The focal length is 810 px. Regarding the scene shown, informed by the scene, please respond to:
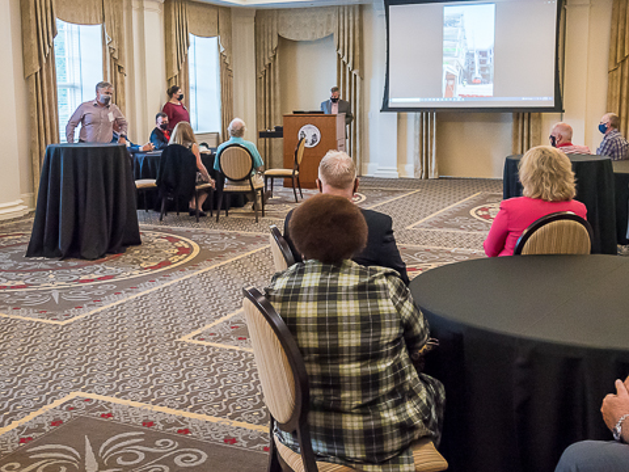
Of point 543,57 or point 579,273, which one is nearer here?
point 579,273

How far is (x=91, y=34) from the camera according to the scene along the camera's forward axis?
415 inches

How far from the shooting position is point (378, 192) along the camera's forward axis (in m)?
11.3

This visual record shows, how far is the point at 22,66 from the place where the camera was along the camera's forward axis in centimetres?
945

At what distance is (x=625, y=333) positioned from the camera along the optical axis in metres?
2.21

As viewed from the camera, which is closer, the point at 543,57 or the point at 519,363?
the point at 519,363

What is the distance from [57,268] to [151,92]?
5.30 metres

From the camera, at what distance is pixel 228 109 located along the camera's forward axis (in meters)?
13.5

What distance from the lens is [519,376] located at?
7.14ft

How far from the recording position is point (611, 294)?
105 inches

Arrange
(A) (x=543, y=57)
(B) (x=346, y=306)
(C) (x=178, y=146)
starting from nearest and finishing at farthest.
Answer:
(B) (x=346, y=306) → (C) (x=178, y=146) → (A) (x=543, y=57)

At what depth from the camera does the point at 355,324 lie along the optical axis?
80.8 inches

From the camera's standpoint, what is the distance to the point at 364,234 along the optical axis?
218 cm

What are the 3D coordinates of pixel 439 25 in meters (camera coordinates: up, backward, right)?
(3.17, -12.29, 1.88)

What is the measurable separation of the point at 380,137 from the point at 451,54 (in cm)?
183

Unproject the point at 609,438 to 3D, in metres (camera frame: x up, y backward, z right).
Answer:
(-0.54, -2.17, 0.79)

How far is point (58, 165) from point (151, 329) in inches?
102

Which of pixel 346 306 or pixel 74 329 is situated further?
pixel 74 329

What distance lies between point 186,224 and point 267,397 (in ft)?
22.2

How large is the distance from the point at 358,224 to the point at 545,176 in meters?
1.95

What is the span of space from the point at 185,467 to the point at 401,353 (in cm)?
122

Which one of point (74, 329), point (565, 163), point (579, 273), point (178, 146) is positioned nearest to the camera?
point (579, 273)

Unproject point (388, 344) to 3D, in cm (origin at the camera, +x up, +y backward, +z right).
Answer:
(-28, -210, 19)
